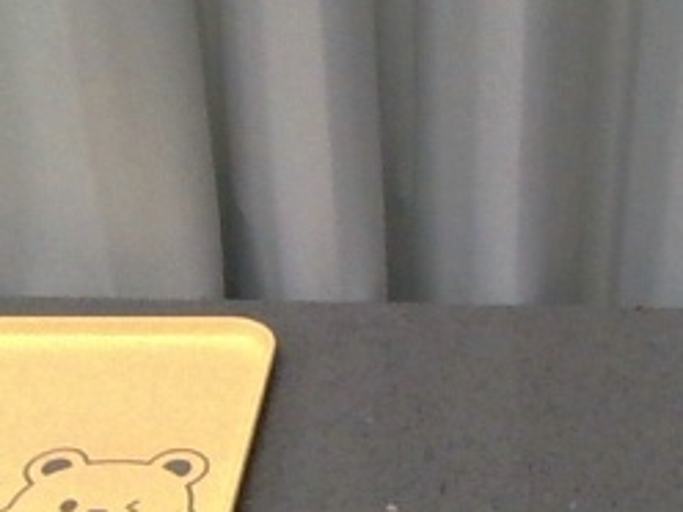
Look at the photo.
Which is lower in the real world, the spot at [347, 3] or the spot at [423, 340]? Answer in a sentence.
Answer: The spot at [423, 340] is lower.
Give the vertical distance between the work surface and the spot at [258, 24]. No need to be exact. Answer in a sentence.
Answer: Its height is 19 centimeters.
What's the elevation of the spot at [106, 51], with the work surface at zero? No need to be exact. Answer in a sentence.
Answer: Its height is 17 centimeters.
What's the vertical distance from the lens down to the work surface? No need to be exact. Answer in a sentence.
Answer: It's 35 centimeters up.
